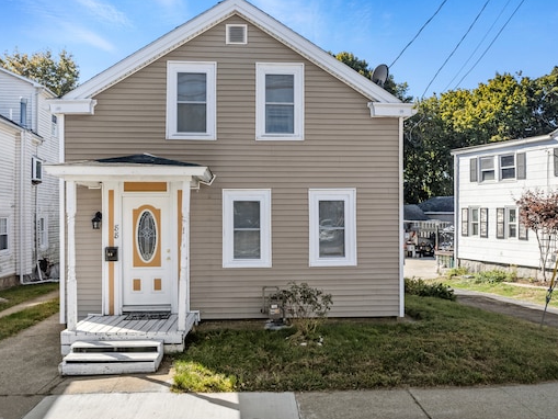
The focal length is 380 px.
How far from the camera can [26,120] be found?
50.5 ft

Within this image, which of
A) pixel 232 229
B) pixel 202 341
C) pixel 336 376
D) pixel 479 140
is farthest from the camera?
pixel 479 140

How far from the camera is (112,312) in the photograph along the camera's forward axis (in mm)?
7203

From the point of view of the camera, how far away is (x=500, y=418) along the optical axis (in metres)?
4.25

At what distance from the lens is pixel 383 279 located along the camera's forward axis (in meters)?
7.85

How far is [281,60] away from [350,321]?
560cm

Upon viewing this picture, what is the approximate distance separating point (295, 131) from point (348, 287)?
135 inches

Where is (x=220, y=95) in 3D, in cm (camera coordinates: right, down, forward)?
(-120, -234, 774)

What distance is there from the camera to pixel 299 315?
7295 mm

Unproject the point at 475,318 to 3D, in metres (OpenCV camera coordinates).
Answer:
(4.35, 2.42, 8.35)

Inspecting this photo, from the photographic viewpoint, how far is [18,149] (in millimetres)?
14446

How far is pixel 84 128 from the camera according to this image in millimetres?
7474

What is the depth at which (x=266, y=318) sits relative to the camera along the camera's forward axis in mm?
7607

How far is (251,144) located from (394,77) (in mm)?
33019

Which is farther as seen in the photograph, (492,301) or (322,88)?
(492,301)

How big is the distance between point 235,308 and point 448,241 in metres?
22.2

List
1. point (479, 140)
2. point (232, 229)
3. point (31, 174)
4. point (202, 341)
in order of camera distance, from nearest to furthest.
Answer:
point (202, 341) < point (232, 229) < point (31, 174) < point (479, 140)

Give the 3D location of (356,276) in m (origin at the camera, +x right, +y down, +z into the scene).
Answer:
(1.61, 1.40, 7.80)

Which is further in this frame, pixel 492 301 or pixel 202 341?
pixel 492 301

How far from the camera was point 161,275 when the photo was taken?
7.34 meters

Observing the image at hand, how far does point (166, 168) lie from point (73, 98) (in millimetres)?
2951

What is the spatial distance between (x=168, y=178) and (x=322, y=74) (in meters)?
3.94
